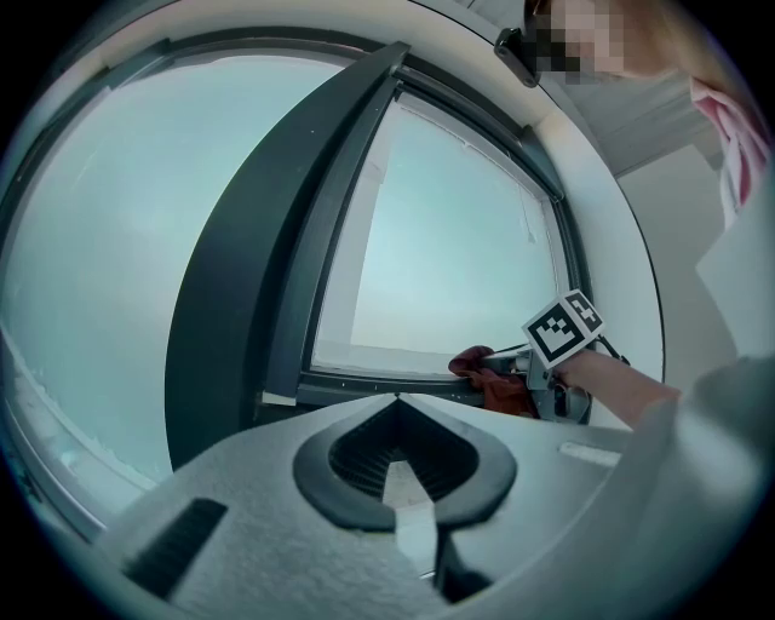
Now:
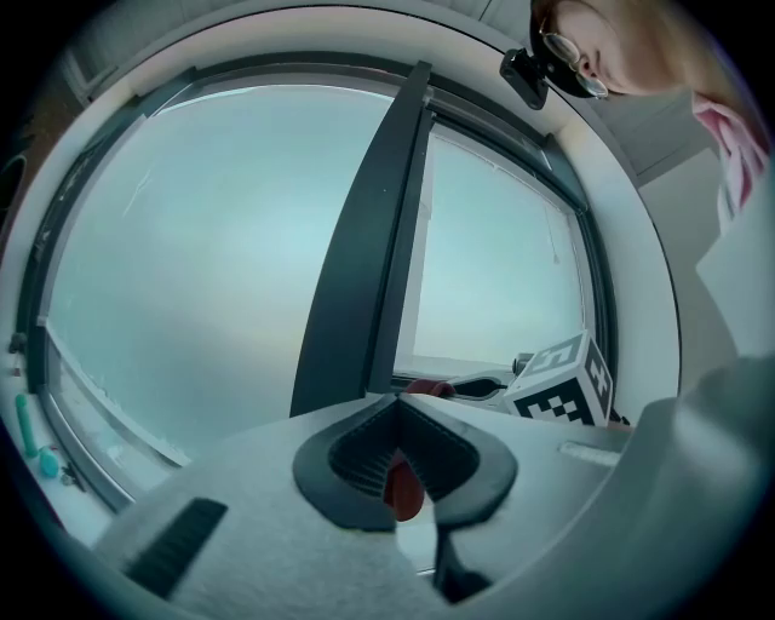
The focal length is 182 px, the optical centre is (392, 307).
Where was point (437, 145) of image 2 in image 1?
[401, 114]
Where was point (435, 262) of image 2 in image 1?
[384, 231]
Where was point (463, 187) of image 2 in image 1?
[426, 156]
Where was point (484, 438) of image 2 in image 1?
on the gripper
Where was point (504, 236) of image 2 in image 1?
[471, 212]
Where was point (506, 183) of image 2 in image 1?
[477, 161]
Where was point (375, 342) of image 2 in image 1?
[277, 322]
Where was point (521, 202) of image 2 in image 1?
[492, 182]
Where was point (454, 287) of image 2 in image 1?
[407, 262]
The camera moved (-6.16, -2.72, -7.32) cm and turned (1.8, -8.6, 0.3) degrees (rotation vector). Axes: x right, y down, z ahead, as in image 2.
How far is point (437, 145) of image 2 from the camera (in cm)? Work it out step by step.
Same point in image 1: (401, 114)
Lens distortion: too large to triangulate
Depth by eye ≈ 47.8 cm
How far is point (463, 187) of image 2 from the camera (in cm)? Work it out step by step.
Same point in image 1: (426, 156)
Lens distortion: too large to triangulate
Depth by eye ≈ 46.0 cm
